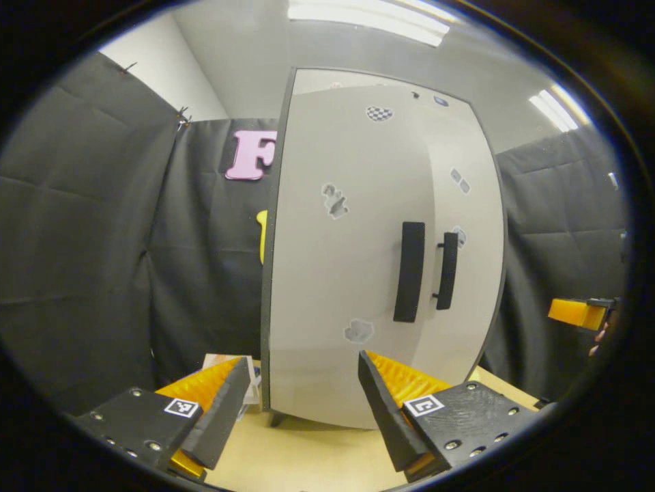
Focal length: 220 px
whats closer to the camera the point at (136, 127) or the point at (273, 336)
The point at (273, 336)
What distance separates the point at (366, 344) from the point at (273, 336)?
181 mm
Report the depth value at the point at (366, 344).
350 mm
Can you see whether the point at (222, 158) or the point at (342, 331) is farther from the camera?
The point at (222, 158)
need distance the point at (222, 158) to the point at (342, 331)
1077 mm
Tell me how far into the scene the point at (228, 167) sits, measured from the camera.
961 mm
